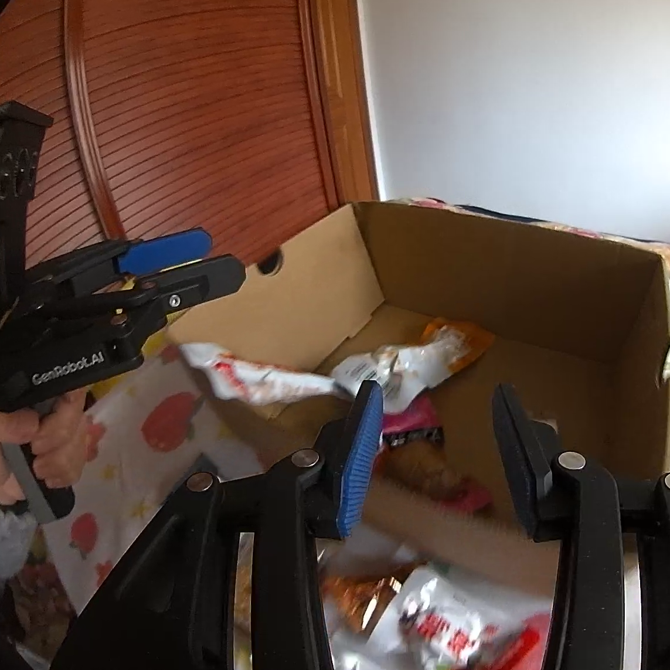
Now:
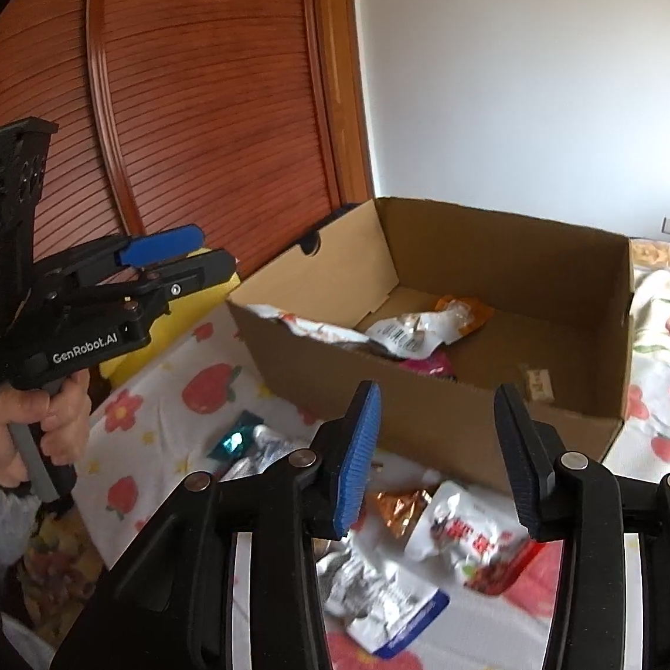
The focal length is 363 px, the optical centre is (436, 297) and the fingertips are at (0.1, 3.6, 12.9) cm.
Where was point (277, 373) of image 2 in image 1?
[230, 416]
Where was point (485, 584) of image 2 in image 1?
out of view
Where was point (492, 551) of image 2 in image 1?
[472, 649]
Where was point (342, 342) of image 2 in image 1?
[294, 392]
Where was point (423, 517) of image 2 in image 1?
[390, 609]
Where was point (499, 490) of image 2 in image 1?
[484, 577]
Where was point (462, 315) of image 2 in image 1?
[454, 347]
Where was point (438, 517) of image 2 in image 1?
[408, 608]
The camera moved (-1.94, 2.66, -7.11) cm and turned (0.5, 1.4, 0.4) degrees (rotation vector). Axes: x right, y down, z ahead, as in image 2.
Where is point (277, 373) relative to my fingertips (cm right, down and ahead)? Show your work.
In image 1: (230, 416)
Lens distortion: too large to triangulate
Depth ~ 29.1 cm
Right of the camera ~ -14.0 cm
Down from the camera ~ 6.7 cm
From the fingertips = (right, down, depth) - fingertips = (-14.0, 6.7, 29.1) - (0.1, 3.6, 12.9) = (-14.1, 3.1, 16.2) cm
Between the fingers? no
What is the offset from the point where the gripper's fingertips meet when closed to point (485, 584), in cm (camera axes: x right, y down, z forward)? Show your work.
In image 1: out of view, so can't triangulate
Depth ~ 17.8 cm
Right of the camera ~ 3.1 cm
Down from the camera ~ 18.5 cm
From the fingertips = (right, down, depth) - fingertips = (3.1, 18.5, 17.8) - (0.1, 3.6, 12.9) = (3.0, 14.9, 4.9) cm
Between the fingers? no
